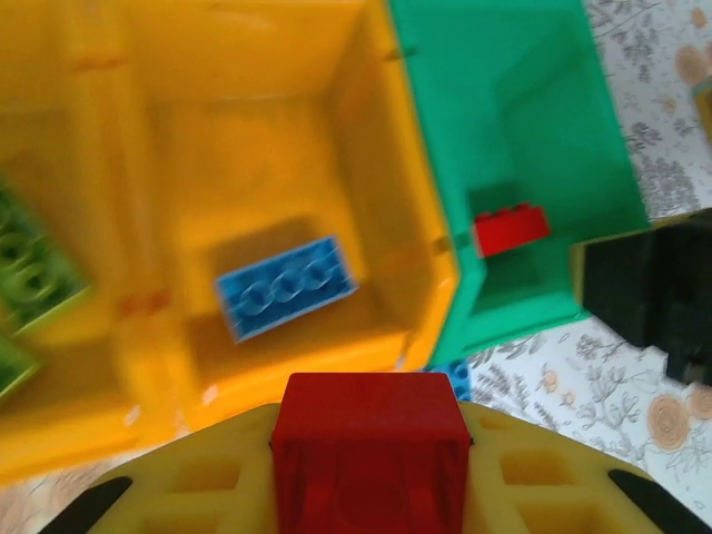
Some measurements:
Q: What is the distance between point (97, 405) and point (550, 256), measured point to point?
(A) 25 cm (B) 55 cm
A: (A)
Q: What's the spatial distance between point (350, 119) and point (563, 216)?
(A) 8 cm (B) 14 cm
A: (B)
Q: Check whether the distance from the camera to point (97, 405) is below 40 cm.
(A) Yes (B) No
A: (A)
